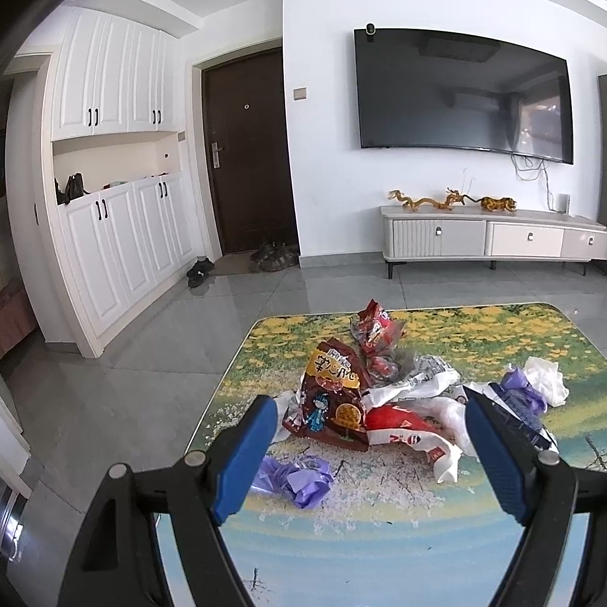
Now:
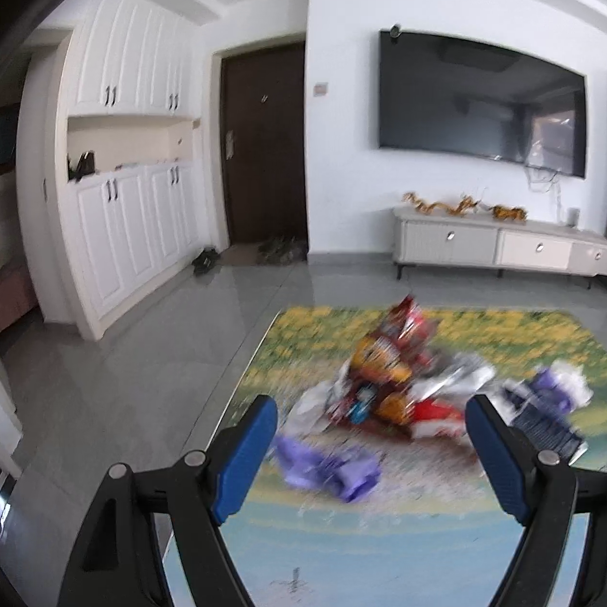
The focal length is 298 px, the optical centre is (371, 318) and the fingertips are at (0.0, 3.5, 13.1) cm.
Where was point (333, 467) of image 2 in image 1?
[286, 474]
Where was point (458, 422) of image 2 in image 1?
[415, 428]
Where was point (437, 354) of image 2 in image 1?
[400, 358]
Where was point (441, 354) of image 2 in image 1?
[405, 359]
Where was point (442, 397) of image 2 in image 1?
[402, 403]
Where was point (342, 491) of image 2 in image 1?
[296, 497]
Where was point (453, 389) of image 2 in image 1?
[412, 394]
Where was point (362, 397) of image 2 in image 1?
[317, 406]
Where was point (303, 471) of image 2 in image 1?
[260, 478]
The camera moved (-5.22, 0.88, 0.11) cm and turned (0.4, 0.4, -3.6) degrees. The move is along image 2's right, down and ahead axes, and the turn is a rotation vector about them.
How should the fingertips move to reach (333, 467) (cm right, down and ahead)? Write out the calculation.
Match in image 1: (286, 474)
Lens distortion: too large to triangulate
Estimated depth: about 22.0 cm
Right of the camera: about -3.2 cm
Down from the camera: about 12.2 cm
From the fingertips = (right, down, depth) - fingertips = (-3.2, 12.2, 22.0) - (0.0, 3.5, 13.1) = (-3.2, 8.7, 8.9) cm
Between the fingers? no
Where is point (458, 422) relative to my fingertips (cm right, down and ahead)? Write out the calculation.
Match in image 1: (415, 428)
Lens distortion: too large to triangulate
Estimated depth: about 25.8 cm
Right of the camera: about 8.1 cm
Down from the camera: about 9.7 cm
From the fingertips = (right, down, depth) - fingertips = (8.1, 9.7, 25.8) - (0.0, 3.5, 13.1) = (8.1, 6.2, 12.7) cm
Between the fingers? no
